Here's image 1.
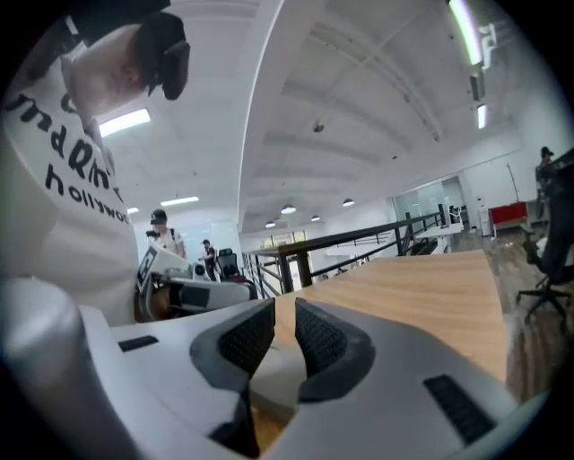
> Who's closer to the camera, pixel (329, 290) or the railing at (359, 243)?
pixel (329, 290)
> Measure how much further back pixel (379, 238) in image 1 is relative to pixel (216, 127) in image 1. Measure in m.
3.06
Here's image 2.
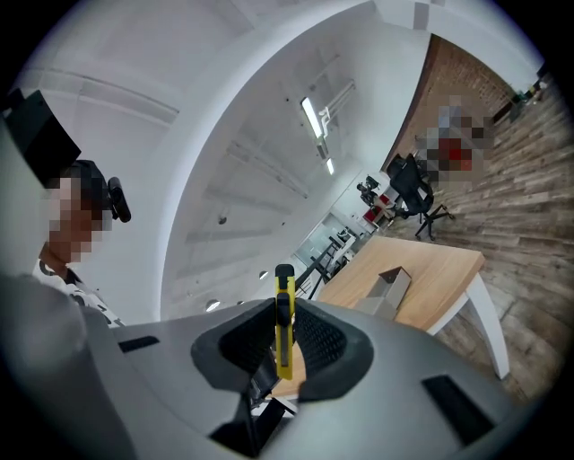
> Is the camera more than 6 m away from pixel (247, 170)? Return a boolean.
False
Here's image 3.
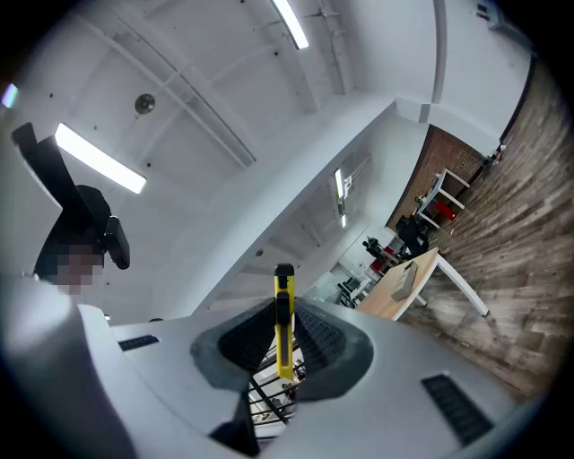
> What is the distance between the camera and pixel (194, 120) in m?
1.32
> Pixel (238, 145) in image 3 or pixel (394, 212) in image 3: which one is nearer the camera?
pixel (238, 145) in image 3
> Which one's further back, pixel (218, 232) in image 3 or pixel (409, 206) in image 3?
pixel (409, 206) in image 3
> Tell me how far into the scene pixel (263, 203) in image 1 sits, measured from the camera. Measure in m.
5.44
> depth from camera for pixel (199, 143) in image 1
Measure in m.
2.43
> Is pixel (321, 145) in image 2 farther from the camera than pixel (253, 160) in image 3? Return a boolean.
True
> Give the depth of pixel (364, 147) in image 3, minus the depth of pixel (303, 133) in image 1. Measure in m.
0.47
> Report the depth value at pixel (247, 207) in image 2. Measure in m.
3.79
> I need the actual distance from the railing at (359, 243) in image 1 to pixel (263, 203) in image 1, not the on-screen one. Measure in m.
4.78
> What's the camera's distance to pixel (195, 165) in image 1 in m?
3.03
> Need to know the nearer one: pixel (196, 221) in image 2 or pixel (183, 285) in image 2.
pixel (196, 221) in image 2
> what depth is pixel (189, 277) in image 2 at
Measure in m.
3.38
